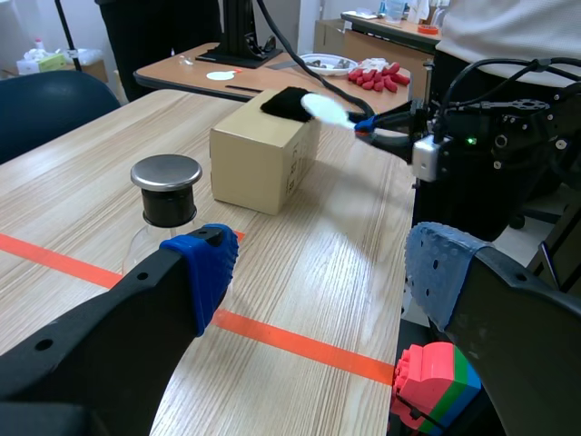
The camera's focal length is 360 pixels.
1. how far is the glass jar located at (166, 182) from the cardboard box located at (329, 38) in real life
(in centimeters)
approximately 258.8 centimetres
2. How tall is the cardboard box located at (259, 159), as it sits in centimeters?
approximately 10.5 centimetres
